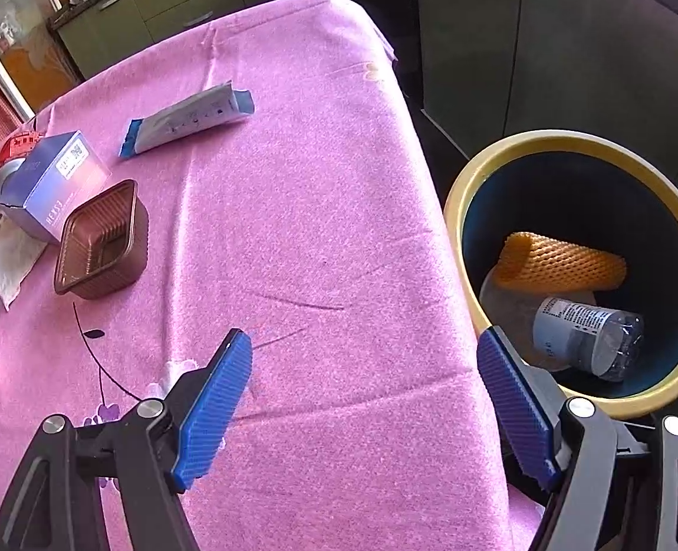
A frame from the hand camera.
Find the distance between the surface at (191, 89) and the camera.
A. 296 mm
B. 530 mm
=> A
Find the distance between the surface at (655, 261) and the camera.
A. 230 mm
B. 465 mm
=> A
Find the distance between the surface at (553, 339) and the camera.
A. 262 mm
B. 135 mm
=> A
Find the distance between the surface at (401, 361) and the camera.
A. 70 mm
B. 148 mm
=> B
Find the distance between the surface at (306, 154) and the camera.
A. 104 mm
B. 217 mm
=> B
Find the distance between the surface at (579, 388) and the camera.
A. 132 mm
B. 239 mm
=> B
